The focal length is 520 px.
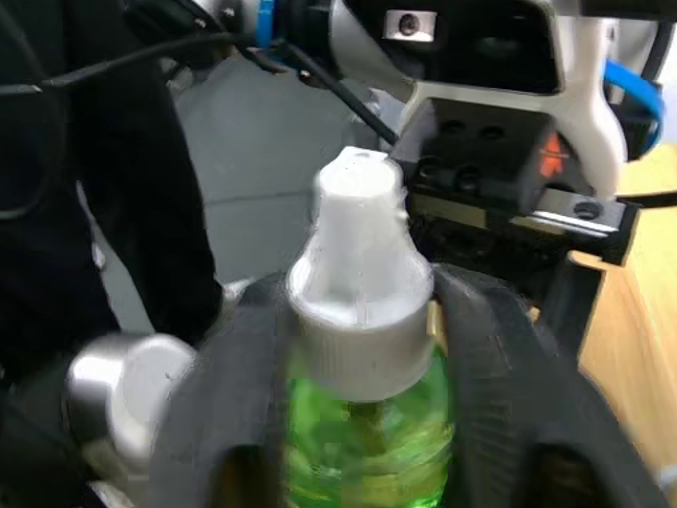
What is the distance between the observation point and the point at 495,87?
0.132 metres

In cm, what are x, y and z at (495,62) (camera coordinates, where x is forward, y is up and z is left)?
(12.3, 4.6, -3.8)

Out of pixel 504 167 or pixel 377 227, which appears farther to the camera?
pixel 504 167

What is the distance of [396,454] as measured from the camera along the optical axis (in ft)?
0.325

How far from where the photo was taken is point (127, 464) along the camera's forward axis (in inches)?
11.72

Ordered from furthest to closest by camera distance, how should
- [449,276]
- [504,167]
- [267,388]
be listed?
1. [504,167]
2. [449,276]
3. [267,388]

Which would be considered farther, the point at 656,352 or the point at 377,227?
the point at 656,352

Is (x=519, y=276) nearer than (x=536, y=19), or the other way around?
(x=536, y=19)

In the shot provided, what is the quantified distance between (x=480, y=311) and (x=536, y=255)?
6.2cm

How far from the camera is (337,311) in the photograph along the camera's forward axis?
0.284 feet

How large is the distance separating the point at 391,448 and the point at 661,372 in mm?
298

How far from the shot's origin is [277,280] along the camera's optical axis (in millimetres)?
92

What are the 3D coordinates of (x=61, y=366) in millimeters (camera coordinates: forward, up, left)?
(323, -71, 175)

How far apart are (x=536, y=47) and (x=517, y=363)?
75 millimetres

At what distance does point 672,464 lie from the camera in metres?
0.281

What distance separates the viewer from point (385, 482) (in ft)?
0.329

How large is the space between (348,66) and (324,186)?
16.4cm

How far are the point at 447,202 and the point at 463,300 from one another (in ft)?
0.149

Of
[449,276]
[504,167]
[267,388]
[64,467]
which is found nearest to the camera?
[267,388]

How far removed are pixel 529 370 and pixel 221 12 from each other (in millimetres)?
229

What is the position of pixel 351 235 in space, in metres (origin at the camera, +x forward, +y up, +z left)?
(0.083, 0.003, -0.002)

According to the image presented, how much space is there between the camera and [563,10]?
10.2 centimetres

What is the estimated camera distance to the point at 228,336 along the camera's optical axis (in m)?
0.078
